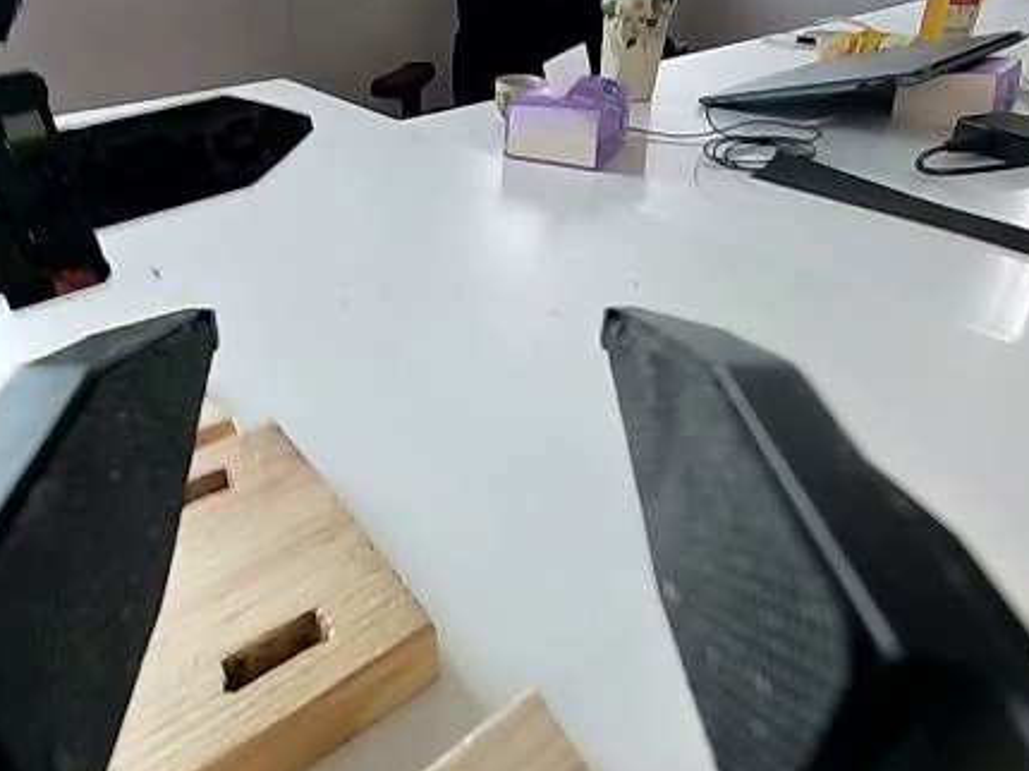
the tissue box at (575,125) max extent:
0.118 m.
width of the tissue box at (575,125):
0.075 m.
